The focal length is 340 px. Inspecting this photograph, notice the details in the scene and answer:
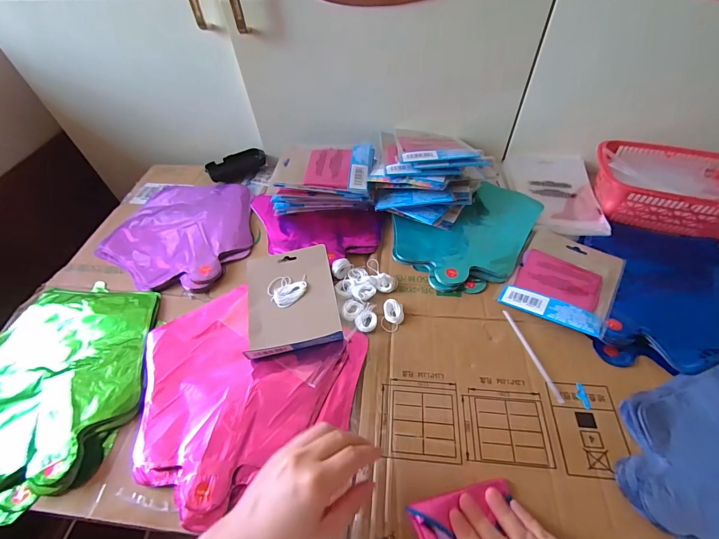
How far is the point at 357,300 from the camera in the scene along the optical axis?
44.3 cm

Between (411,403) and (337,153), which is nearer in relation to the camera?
(411,403)

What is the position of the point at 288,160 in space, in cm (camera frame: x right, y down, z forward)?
(-11.7, -18.2, 55.9)

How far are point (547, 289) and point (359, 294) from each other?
24.2cm

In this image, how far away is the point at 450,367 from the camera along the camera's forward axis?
39.5cm

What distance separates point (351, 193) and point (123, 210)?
0.437 meters

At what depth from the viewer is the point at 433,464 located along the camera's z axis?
337mm

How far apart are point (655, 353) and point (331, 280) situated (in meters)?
0.398

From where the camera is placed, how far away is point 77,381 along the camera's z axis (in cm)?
39.2

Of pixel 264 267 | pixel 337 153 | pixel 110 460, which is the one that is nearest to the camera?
pixel 110 460

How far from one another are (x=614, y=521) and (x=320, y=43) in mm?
766

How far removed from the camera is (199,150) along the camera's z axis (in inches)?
42.36

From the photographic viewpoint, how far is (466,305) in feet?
1.463

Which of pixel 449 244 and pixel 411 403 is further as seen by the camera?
pixel 449 244

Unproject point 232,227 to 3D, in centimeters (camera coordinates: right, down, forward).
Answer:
(-20.7, -6.9, 55.1)

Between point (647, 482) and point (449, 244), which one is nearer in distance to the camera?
point (647, 482)

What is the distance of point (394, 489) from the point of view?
324 mm

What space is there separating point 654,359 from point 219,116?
1.194m

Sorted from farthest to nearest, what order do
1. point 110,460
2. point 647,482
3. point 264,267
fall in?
point 264,267, point 110,460, point 647,482

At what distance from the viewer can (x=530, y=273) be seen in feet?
1.486

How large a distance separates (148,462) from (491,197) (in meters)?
0.598

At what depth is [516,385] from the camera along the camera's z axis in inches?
14.90

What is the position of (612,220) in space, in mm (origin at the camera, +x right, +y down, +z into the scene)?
(400, -78, 532)
